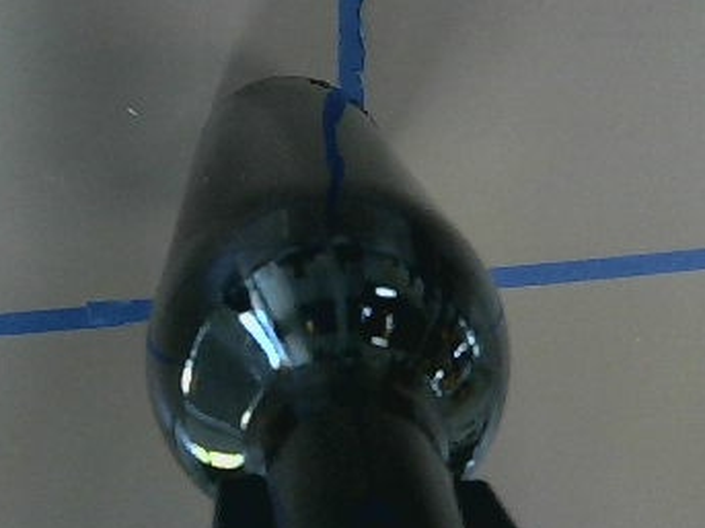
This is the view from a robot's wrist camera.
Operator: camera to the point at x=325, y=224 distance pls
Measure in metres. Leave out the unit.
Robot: 0.175
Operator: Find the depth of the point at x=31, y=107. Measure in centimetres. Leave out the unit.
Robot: 32.1
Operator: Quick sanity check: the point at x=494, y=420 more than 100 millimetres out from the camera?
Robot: yes
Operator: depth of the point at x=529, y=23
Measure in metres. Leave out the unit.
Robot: 0.343
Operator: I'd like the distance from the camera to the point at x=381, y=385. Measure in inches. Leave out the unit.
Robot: 6.2
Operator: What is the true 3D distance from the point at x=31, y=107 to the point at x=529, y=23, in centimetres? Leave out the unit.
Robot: 17.9
